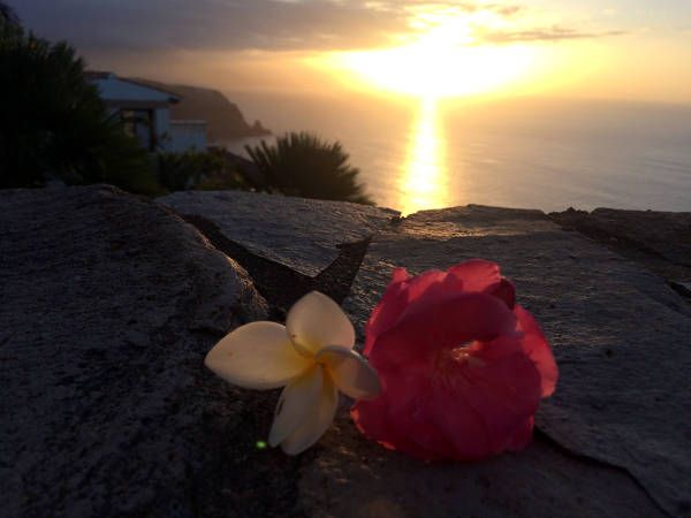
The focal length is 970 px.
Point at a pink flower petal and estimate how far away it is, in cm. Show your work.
Position in the image: (440, 329)
Opposite edges: (370, 353), (506, 306)
Apparent span = √((506 - 370)² + (353 - 306)²) = 144 px
True span ≈ 5.6 cm
Depth = focal length × true span / apparent span = 970 × 5.6 / 144 = 37.7 cm
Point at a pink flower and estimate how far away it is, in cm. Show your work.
Position in the image: (455, 365)
Opposite edges: (446, 457), (467, 261)
Apparent span = √((467 - 446)² + (457 - 261)²) = 197 px
True span ≈ 7.9 cm
Depth = focal length × true span / apparent span = 970 × 7.9 / 197 = 38.9 cm
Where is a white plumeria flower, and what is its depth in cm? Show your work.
Position in the image: (298, 367)
Opposite edges: (218, 344), (379, 390)
Apparent span = √((379 - 218)² + (390 - 344)²) = 167 px
True span ≈ 6.8 cm
Depth = focal length × true span / apparent span = 970 × 6.8 / 167 = 39.5 cm
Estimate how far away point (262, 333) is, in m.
0.40
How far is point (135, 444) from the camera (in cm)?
39.9
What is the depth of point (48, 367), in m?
0.44
